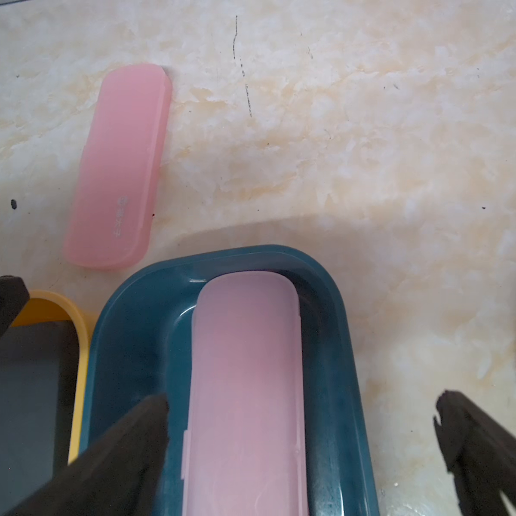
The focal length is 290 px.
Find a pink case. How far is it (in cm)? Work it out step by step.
Position in the image: (243, 446)
Edges: (190, 393), (302, 393)
Apparent size = 302 − 190 = 112 px
Physical size ≈ 7.9 cm
Depth = focal length × physical size ÷ apparent size = 290 × 7.9 ÷ 112 = 20.5 cm
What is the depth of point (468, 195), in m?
0.268
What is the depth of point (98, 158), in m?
0.299
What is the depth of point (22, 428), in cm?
18.6
